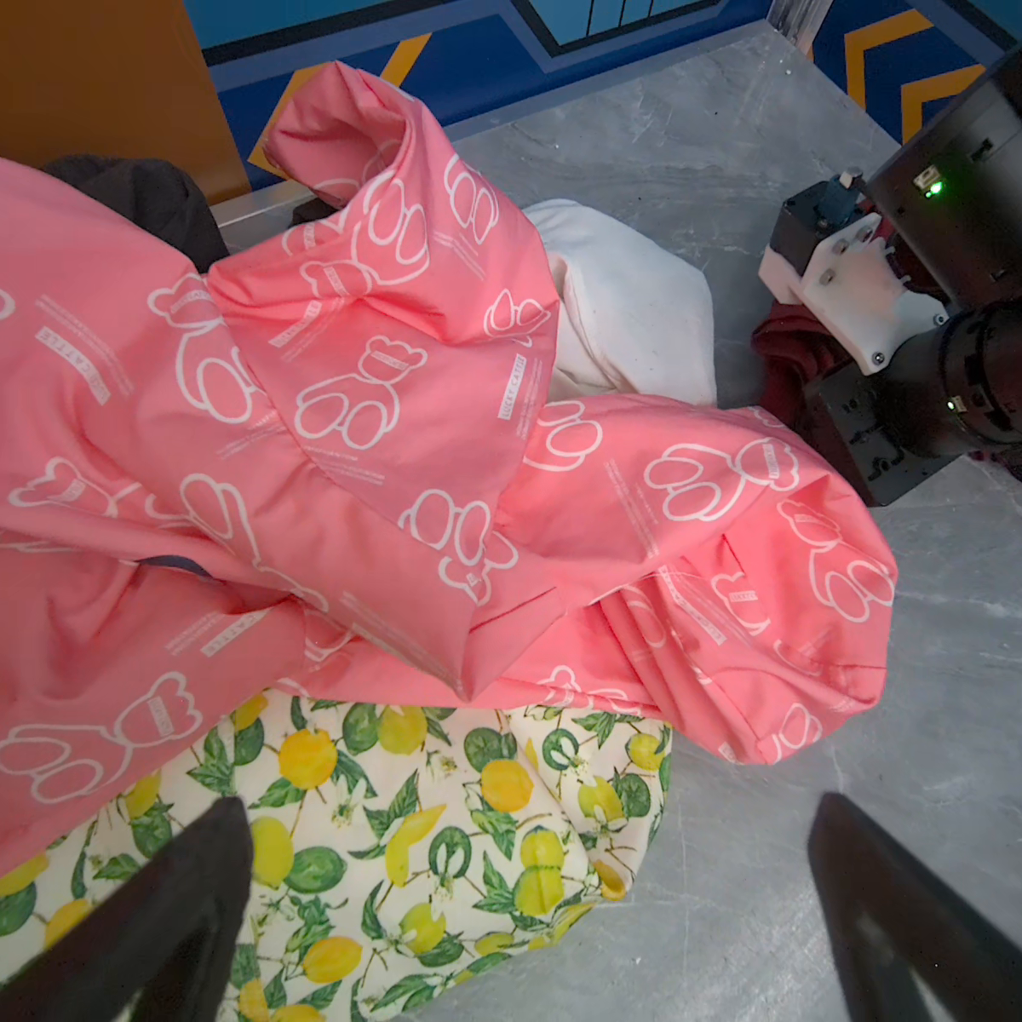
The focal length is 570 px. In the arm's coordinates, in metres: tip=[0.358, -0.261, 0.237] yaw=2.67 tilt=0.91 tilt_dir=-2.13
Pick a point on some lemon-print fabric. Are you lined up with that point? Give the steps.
Lemon-print fabric: at (427, 841)
Going straight down, the gripper lands at: (487, 805)
Gap right in the image ≈ -0.025 m
Gap up in the image ≈ -0.013 m
Image right, in the arm's axes = (cos(yaw), sin(yaw)) = (cos(2.67), sin(2.67)) = (-0.891, 0.454)
Image up, in the arm's axes = (-sin(yaw), cos(yaw)) = (-0.454, -0.891)
Move = gap right · image right + gap up · image up = -0.025 · (-0.891, 0.454) + (-0.013) · (-0.454, -0.891) = (0.028, 0.000) m
Target = tip + move = (0.358, -0.261) + (0.028, 0.000) = (0.386, -0.261) m
Length of the move = √(0.028² + 0.000²) = 0.028 m
Lined up (within 0.02 m)? 0.028 ≥ 0.02, so no
